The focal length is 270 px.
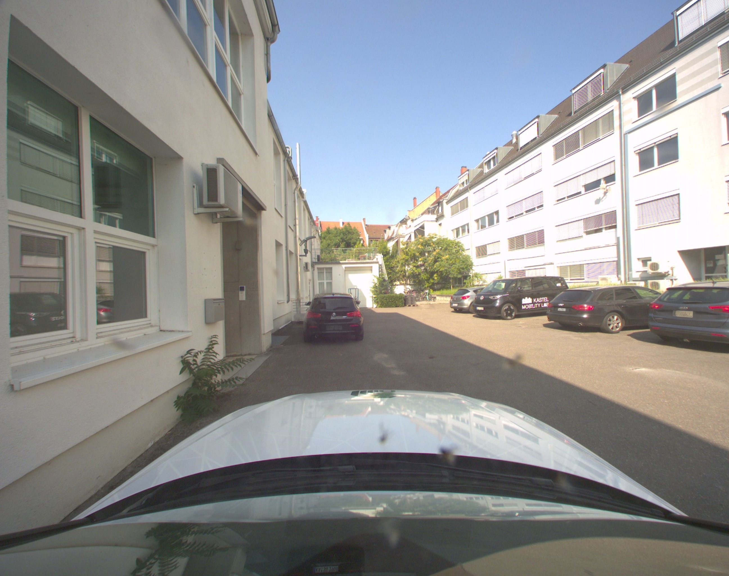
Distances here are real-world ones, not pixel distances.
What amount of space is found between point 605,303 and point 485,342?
4194mm

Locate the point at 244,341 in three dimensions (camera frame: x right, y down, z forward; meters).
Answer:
(-2.93, 1.26, 6.41)

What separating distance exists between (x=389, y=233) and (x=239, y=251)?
53348mm

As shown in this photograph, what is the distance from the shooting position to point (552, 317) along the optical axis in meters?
9.23

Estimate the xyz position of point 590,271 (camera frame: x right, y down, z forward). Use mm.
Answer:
(14929, -973, 18413)

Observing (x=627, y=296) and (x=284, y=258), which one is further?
(x=284, y=258)

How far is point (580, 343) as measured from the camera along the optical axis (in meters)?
6.93

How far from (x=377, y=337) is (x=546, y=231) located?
65.6ft

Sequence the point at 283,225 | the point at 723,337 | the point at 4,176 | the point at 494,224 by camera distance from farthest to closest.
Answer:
the point at 494,224 > the point at 283,225 > the point at 723,337 > the point at 4,176

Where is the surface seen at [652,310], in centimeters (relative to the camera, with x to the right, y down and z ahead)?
(687, 59, 664)

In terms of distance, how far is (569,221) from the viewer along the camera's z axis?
19.7 metres

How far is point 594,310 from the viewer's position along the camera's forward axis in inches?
323

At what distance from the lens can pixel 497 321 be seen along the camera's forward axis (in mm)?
11910

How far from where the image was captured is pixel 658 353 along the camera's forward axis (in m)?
5.70

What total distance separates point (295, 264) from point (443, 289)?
21348mm

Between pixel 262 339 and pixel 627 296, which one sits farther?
pixel 627 296

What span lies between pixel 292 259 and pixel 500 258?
21494 mm

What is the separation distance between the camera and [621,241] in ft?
53.8

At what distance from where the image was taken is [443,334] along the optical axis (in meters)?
8.79

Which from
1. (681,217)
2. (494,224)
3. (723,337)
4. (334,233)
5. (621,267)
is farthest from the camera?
(334,233)

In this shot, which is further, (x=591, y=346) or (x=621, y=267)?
(x=621, y=267)

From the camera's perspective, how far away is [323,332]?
7.48 meters

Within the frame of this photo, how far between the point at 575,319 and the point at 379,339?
6117mm
